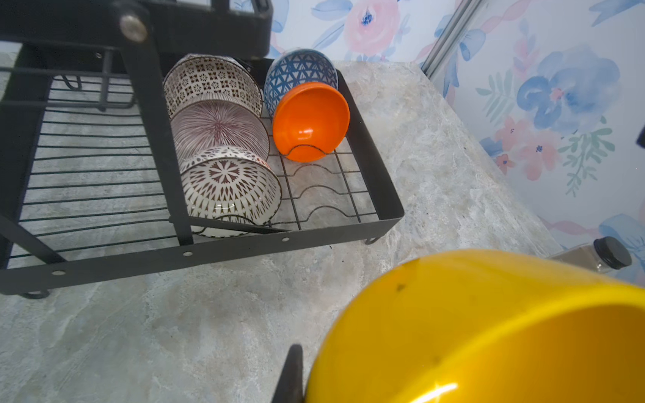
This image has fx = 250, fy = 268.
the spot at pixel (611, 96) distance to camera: 468 millimetres
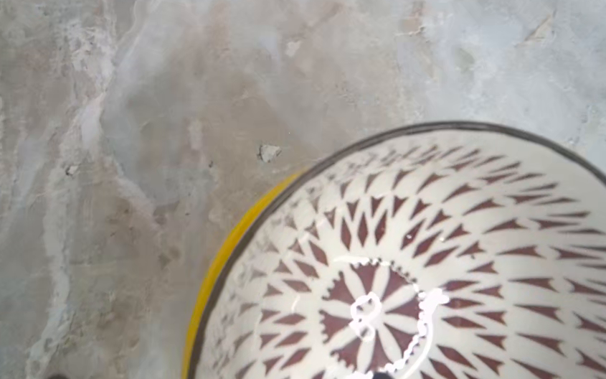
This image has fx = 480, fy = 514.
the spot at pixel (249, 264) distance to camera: 117 millimetres
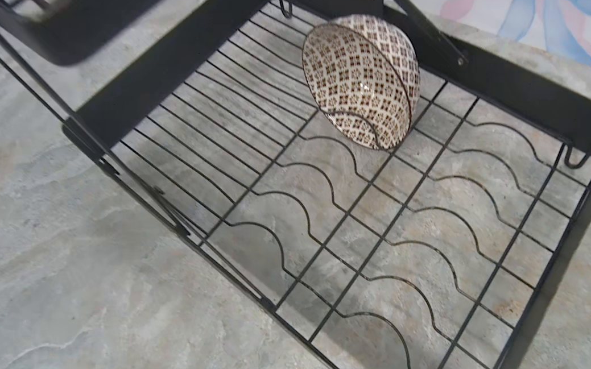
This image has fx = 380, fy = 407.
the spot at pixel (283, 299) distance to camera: 315 millimetres
